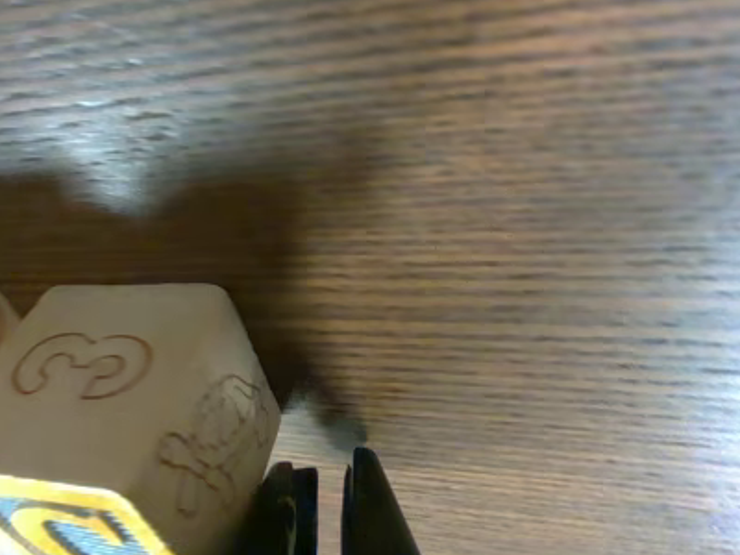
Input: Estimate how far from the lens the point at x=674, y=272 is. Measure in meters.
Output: ~0.064 m
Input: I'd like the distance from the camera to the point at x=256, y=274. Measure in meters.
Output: ~0.075 m
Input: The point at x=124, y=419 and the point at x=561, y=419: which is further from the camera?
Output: The point at x=561, y=419
